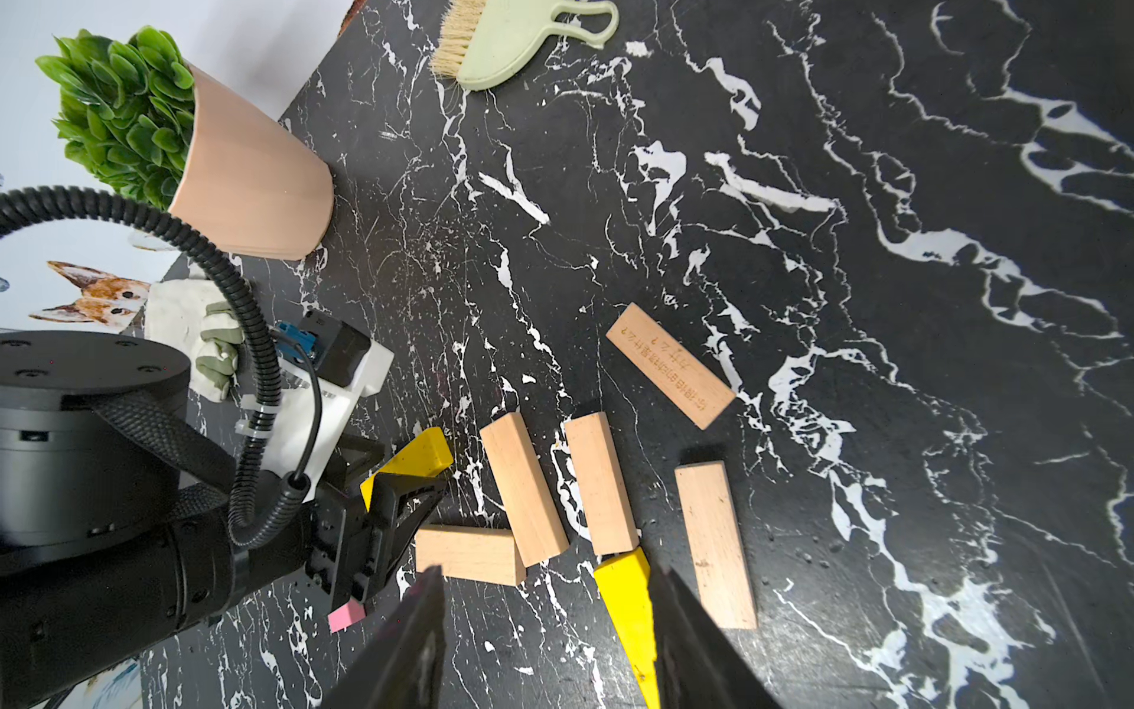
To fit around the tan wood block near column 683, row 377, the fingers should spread 24 mm.
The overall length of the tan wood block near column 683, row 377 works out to 75 mm.
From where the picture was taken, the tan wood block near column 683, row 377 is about 219 mm away.
